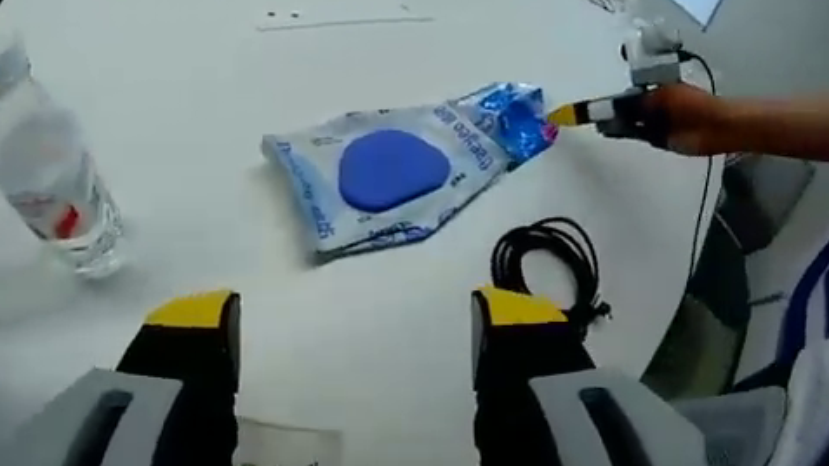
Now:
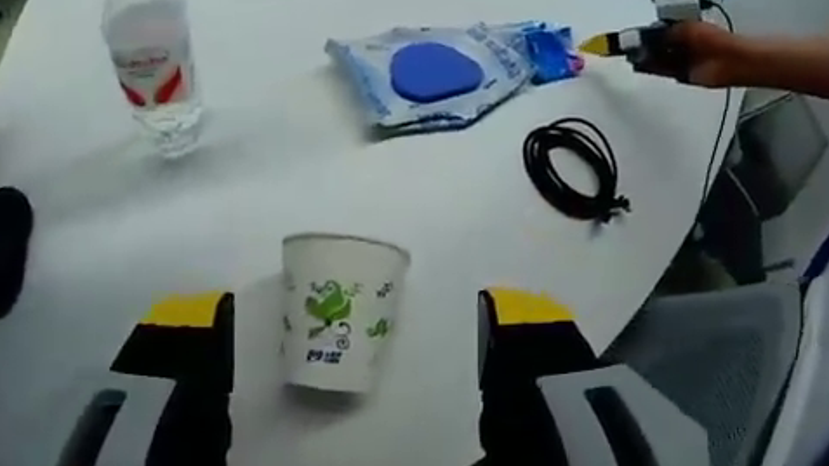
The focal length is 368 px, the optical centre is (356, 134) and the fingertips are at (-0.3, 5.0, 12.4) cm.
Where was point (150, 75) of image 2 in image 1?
[40, 216]
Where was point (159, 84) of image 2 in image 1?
[54, 222]
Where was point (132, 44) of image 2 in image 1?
[14, 186]
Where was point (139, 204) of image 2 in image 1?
[65, 323]
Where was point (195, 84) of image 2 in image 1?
[100, 213]
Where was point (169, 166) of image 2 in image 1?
[92, 285]
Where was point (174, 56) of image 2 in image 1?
[62, 196]
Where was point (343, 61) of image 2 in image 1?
[281, 164]
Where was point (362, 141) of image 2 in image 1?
[302, 264]
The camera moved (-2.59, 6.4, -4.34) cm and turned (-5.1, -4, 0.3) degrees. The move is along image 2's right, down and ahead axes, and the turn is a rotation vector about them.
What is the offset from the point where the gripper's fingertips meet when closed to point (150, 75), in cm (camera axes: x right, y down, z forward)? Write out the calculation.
Match in image 1: (40, 216)
Lens distortion: too large to triangulate
Estimated depth ≈ 19.1 cm
Right of the camera ≈ -12.2 cm
Down from the camera ≈ -3.5 cm
Offset = (right, down, depth) - fingertips = (-12.2, -3.5, 19.1) - (-0.3, 5.0, 12.4) = (-11.9, -8.5, 6.7) cm
Between the fingers? no
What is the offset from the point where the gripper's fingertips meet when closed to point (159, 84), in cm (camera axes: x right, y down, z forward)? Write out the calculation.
Match in image 1: (54, 222)
Lens distortion: too large to triangulate
Estimated depth ≈ 19.8 cm
Right of the camera ≈ -12.0 cm
Down from the camera ≈ -3.0 cm
Offset = (right, down, depth) - fingertips = (-12.0, -3.0, 19.8) - (-0.3, 5.0, 12.4) = (-11.7, -8.0, 7.4) cm
Between the fingers? no
